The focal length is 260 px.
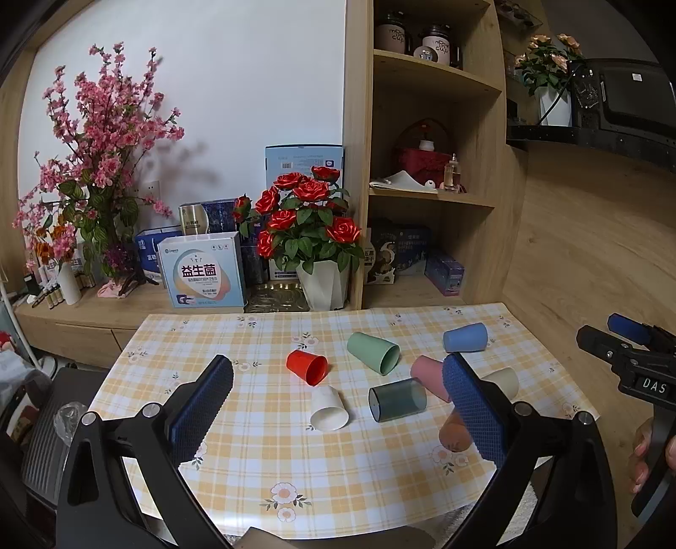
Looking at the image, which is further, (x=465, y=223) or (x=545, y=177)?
(x=465, y=223)

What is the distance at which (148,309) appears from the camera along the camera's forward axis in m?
0.76

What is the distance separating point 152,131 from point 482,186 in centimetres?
111.6

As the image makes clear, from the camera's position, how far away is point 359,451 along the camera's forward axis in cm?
36.4

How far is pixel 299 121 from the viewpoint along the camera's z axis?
82.8 centimetres

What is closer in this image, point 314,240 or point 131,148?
point 314,240

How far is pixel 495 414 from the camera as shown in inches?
2.53

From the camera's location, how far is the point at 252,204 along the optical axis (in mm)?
943

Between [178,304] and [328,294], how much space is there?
1.711 ft

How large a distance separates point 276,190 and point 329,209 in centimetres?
14.4

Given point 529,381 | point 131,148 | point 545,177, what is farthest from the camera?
point 131,148

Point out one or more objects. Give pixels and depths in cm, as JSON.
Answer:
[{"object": "white cup", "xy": [328, 409], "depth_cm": 38.9}]

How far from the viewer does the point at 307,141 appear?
0.87 m

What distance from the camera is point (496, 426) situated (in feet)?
0.20

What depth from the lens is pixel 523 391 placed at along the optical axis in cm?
44.6

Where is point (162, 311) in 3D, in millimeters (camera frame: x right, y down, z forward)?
(-606, 107, 758)

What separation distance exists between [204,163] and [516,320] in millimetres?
1268

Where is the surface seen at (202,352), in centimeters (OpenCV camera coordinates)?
(-33.0, 17.8, 56.1)
